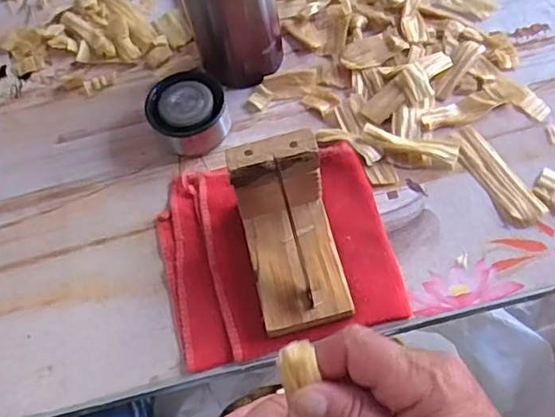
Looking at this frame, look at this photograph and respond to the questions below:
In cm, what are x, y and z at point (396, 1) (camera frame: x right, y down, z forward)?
(11.2, -19.4, 53.5)

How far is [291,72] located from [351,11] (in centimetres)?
8.8

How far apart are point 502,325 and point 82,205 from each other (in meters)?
0.366

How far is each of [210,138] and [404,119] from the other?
6.37 inches

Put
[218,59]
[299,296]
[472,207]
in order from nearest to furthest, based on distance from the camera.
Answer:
[299,296], [472,207], [218,59]

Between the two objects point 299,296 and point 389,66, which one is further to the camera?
point 389,66

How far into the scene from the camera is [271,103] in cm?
50.5

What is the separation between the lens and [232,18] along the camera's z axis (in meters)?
0.467

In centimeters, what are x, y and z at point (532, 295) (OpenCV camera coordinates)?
(17.9, 6.1, 39.7)

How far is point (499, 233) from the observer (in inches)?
16.54

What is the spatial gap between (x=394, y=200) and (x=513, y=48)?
0.192 m

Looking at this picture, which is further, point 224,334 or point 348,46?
point 348,46

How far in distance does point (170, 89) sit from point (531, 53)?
0.319m

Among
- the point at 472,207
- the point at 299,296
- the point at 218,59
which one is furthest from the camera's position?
the point at 218,59

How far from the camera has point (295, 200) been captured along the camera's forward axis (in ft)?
1.345

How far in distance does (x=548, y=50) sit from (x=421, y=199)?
7.79 inches

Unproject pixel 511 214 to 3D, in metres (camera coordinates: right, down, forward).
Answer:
(0.175, 0.004, 0.423)

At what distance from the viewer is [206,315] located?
41.1 cm

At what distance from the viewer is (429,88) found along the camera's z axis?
47.9cm

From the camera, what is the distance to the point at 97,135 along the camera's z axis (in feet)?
1.688

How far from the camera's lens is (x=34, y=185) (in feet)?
1.632

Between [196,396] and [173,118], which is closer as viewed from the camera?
[173,118]

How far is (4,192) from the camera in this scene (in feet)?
1.630
